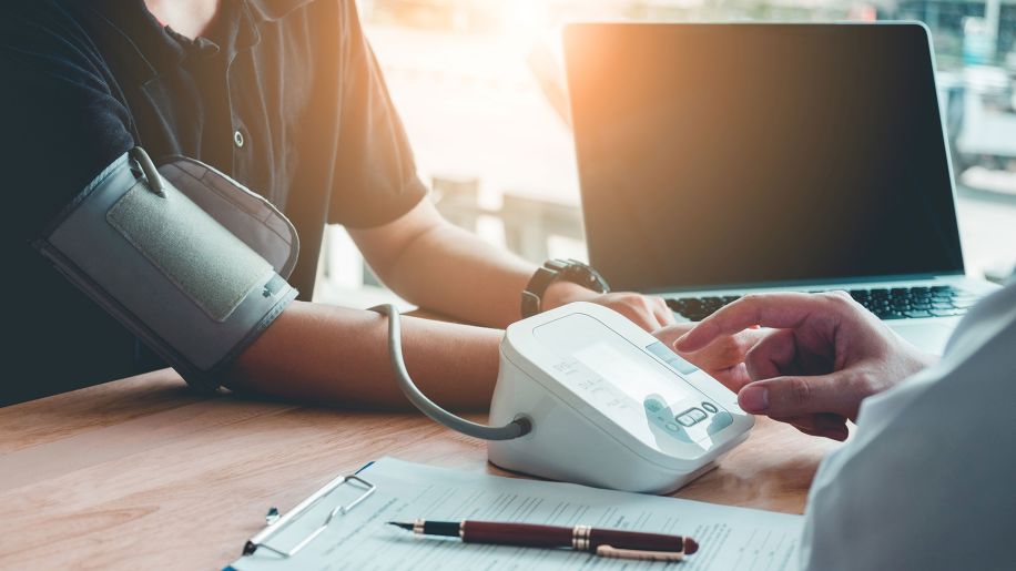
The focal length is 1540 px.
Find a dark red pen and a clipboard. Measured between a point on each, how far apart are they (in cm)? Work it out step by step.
Dark red pen: at (564, 538), depth ≈ 71.2 cm
Clipboard: at (304, 508), depth ≈ 74.3 cm
Offset in the image plane ≈ 12.4 cm
Depth offset = 74.3 − 71.2 = 3.1 cm
Straight-line distance = √(offset in the image plane² + depth offset²) = √(12.4² + 3.1²) = 12.8 cm
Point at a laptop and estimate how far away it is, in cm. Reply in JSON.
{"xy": [768, 165], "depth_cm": 116.6}
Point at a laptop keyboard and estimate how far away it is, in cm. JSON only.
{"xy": [865, 297], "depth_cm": 111.9}
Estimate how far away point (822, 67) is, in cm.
119.1
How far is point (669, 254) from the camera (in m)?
1.15
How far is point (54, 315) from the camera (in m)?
1.01
